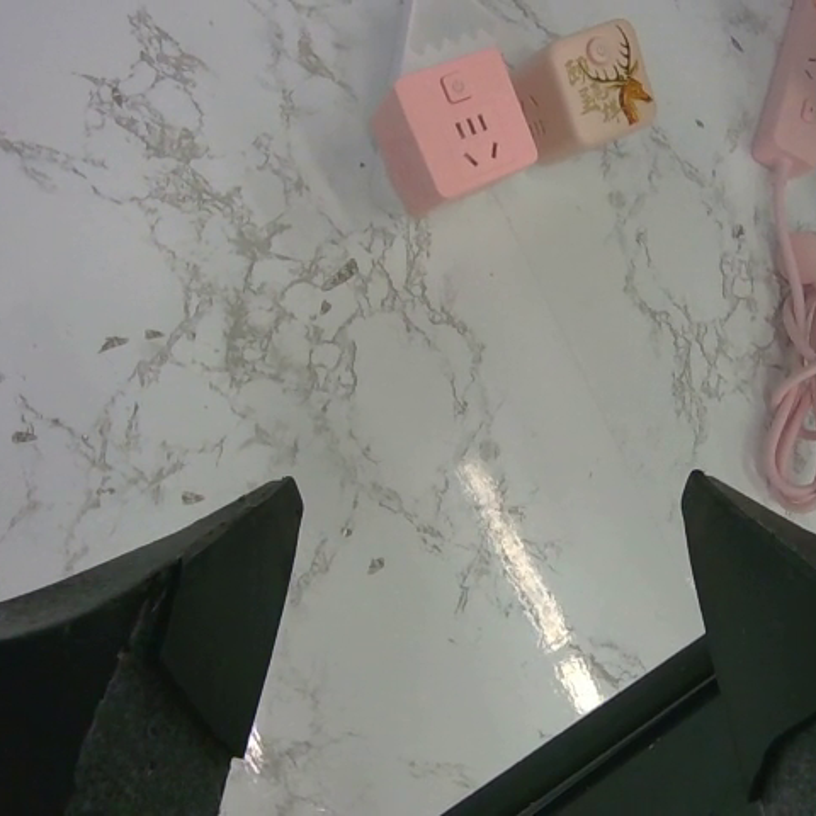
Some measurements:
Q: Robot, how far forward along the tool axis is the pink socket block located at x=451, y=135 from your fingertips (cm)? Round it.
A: 22 cm
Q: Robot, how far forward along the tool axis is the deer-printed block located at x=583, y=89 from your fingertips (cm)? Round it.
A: 27 cm
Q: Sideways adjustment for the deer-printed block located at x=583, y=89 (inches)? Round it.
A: right: 2 in
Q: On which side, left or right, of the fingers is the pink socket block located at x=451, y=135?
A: left
